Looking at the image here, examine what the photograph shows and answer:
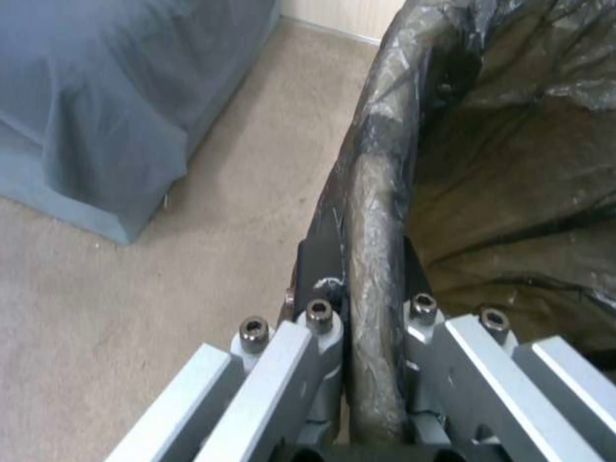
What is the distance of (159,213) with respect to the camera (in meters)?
0.627

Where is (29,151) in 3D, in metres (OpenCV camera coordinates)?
(-0.415, -0.089, 0.480)

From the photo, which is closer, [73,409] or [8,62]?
[8,62]

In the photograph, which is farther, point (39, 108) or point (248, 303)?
point (248, 303)

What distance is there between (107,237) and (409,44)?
603mm

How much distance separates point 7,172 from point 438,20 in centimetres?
69.1

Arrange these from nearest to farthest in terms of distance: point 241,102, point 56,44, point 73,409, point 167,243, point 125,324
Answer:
point 56,44 < point 73,409 < point 125,324 < point 167,243 < point 241,102

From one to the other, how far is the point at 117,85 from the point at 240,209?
0.288 m

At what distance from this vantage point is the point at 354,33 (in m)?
1.013

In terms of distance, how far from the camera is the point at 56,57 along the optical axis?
1.167 ft

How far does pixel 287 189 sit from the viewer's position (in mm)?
680

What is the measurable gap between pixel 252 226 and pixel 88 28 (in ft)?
1.104

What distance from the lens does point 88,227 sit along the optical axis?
57.6 cm

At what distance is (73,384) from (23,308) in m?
0.146

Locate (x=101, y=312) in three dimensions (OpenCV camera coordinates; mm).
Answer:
(-333, 98, 518)

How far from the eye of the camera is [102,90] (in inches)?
15.00

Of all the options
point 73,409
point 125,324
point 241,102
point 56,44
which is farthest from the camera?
point 241,102

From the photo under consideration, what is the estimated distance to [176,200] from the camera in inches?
25.41

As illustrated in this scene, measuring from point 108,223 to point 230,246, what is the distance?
207mm

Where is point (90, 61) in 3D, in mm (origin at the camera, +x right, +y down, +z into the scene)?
(-250, -147, 371)

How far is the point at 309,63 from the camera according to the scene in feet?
3.060

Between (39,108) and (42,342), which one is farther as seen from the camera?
(42,342)

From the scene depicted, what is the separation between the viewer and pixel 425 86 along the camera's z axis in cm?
14.8
